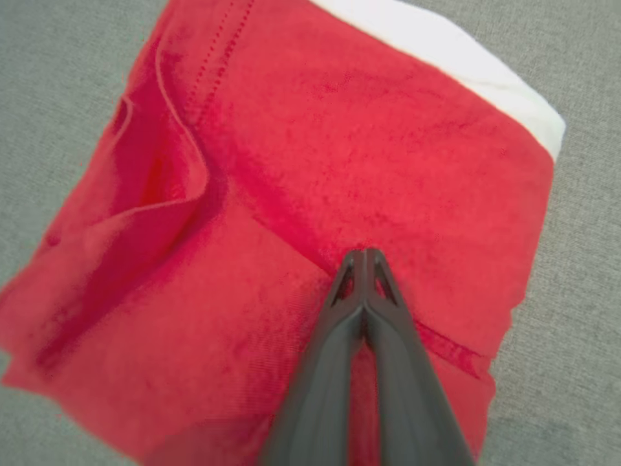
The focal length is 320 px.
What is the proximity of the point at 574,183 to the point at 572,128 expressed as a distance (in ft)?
0.094

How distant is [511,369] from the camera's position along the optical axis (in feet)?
0.406

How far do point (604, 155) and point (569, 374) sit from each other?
0.102 meters

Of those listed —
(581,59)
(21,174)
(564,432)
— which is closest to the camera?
(564,432)

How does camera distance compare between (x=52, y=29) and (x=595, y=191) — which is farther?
(x=52, y=29)

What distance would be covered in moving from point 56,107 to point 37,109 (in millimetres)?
12

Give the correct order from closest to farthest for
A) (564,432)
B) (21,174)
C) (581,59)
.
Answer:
(564,432)
(581,59)
(21,174)

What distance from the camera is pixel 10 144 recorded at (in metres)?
0.185

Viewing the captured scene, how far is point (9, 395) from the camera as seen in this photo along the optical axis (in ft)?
0.544

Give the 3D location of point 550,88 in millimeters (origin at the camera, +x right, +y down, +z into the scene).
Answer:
(119, -73, 144)

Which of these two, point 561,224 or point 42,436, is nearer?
point 561,224

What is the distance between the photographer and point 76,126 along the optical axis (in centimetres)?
17.9

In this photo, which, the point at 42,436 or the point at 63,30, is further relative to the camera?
the point at 63,30

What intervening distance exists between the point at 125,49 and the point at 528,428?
0.271 m

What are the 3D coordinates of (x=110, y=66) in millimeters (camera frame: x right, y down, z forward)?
(-108, -90, 183)

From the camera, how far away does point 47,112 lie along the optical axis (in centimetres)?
18.4

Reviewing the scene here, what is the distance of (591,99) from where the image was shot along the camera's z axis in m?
0.140

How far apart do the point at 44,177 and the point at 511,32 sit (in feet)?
0.840

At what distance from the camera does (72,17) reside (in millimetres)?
196

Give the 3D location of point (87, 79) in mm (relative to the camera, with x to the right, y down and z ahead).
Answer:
(-121, -84, 184)

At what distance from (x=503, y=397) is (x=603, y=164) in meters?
0.116

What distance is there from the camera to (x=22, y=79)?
192mm

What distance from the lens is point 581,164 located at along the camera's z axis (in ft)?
0.438
